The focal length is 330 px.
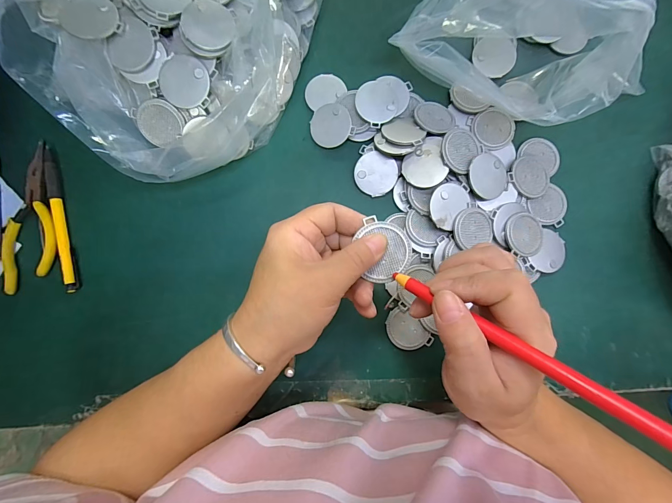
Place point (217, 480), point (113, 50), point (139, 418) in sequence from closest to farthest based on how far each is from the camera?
point (217, 480) < point (139, 418) < point (113, 50)

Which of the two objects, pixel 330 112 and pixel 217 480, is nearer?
pixel 217 480

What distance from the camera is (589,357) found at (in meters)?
0.301

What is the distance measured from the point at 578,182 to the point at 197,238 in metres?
0.371

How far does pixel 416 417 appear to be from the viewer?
236 mm

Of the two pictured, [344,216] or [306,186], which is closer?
[344,216]

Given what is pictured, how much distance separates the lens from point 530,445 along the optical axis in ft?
0.679

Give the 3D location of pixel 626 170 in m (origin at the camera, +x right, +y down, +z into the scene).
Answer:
(0.286, -0.080, 0.322)

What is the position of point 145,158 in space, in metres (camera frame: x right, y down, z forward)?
(-0.164, -0.080, 0.281)

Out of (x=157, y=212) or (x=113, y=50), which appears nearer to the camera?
(x=113, y=50)

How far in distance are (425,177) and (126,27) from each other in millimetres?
272

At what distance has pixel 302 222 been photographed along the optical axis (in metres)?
0.208

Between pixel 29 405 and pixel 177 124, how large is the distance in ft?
0.952

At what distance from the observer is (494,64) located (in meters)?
0.320

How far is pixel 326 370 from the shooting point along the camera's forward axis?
303mm

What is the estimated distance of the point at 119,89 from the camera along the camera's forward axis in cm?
27.1

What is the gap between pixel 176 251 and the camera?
31.3 cm

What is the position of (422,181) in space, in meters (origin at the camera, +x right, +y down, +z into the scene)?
(0.078, -0.064, 0.294)

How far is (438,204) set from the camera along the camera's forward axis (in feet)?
0.929

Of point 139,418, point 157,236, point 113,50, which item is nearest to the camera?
point 139,418

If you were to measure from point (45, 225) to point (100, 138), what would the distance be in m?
0.104

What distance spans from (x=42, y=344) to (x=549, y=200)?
498 millimetres

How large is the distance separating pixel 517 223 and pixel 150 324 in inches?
13.84
